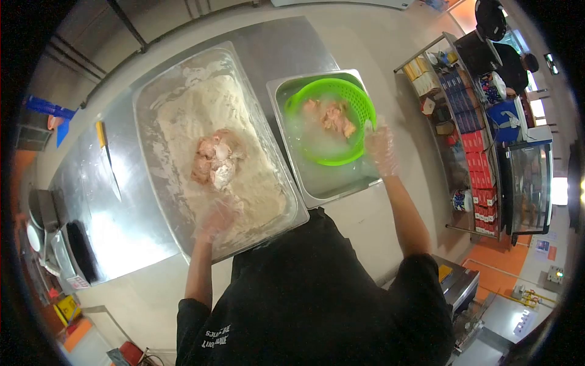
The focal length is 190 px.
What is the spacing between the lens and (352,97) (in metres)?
0.468

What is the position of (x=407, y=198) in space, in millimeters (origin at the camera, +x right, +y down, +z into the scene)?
(244, 29, 361)

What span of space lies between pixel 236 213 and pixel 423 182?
6.643ft

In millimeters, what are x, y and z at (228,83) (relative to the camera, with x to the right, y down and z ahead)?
(-221, -332, 508)

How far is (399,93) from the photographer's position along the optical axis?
58.64 inches

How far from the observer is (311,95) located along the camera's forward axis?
18.19 inches

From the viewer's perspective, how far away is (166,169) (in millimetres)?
429

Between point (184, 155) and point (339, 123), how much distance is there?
475 millimetres

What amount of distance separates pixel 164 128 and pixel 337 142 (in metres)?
0.548

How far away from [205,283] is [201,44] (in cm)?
79.1

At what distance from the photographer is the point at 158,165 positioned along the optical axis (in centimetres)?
39.1

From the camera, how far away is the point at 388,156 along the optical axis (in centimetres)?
37.3

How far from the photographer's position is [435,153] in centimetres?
151.0

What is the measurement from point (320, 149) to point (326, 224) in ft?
0.625

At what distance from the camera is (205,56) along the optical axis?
376mm

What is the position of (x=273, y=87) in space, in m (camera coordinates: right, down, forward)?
(-0.058, -0.237, 0.403)

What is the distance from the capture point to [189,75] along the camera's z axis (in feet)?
1.359

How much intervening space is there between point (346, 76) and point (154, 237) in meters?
0.766
